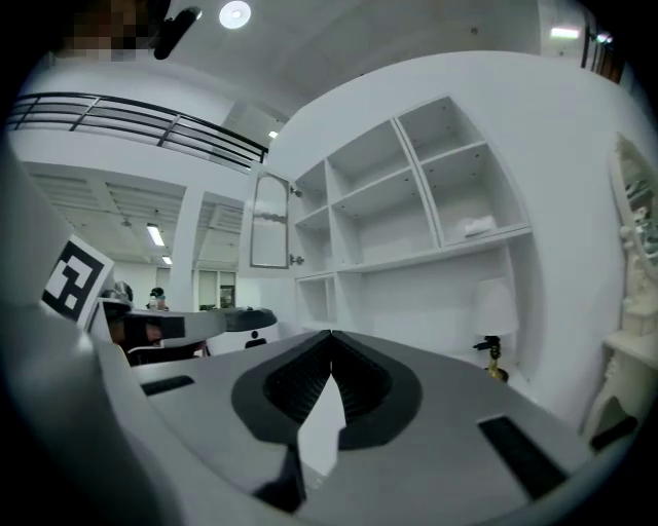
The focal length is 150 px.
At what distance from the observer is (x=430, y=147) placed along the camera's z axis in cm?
63.4

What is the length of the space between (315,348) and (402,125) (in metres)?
0.91

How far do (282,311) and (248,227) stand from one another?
104.0cm

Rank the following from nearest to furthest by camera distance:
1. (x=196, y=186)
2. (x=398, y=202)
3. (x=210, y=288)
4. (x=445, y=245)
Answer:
(x=445, y=245) < (x=398, y=202) < (x=196, y=186) < (x=210, y=288)

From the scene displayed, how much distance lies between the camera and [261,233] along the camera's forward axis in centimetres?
74.2

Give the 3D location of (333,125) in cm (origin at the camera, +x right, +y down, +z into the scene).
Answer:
(1.8, -122.3, 116.4)

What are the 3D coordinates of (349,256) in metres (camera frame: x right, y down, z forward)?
(0.087, -0.015, 0.771)

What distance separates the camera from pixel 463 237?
0.38 meters

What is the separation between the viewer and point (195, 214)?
4.546 feet

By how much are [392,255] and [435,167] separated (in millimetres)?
443

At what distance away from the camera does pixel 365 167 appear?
0.89 m

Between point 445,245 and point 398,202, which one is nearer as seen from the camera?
point 445,245

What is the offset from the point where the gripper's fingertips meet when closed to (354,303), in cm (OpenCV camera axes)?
(11.7, 16.3, 63.0)

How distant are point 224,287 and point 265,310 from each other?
5952mm

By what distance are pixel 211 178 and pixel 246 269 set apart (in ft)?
5.97

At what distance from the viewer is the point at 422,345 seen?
61.4 centimetres

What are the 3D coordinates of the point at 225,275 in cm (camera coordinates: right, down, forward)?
(-439.1, 68.6, 570.0)

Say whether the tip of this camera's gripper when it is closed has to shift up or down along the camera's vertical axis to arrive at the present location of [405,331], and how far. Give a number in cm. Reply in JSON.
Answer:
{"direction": "down", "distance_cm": 29.7}

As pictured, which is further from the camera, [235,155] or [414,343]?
[235,155]

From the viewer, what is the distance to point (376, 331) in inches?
30.12

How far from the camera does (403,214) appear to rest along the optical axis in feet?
2.42

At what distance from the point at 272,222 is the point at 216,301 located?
6459 millimetres

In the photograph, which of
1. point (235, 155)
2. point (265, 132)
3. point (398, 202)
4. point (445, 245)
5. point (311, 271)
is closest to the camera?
point (445, 245)

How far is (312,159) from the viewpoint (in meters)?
1.29

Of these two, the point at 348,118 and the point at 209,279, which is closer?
the point at 348,118

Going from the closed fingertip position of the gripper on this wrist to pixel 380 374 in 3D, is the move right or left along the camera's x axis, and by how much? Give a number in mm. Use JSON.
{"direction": "right", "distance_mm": 30}

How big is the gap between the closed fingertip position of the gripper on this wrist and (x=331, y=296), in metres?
0.88
